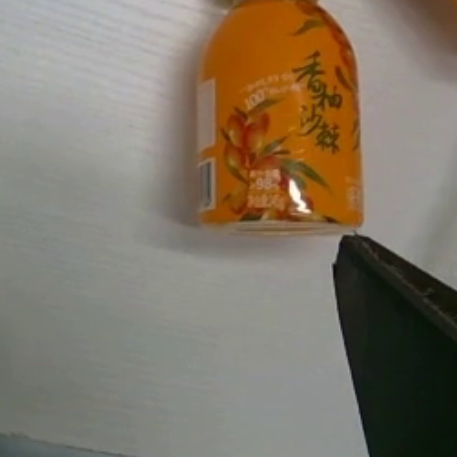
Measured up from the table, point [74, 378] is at 0.00m.
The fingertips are 0.16m off the table.
